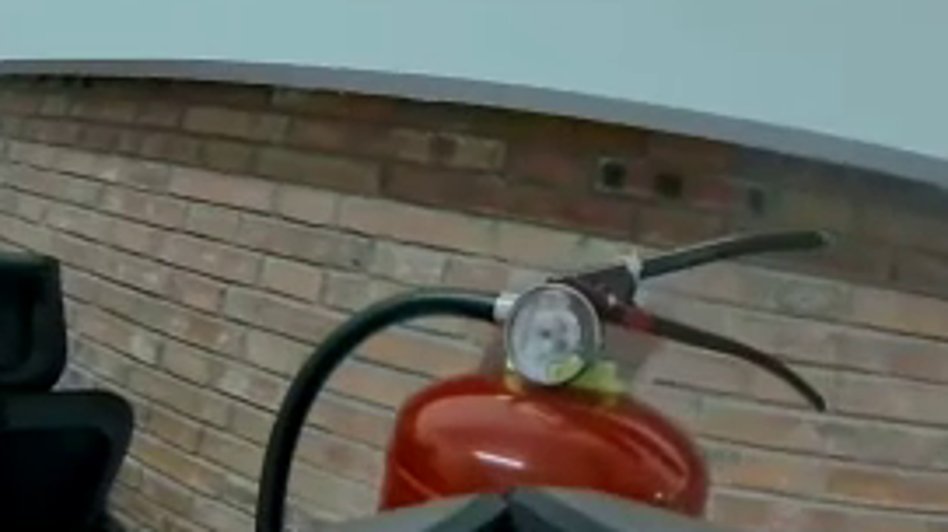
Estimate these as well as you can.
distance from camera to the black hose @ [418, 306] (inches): 9
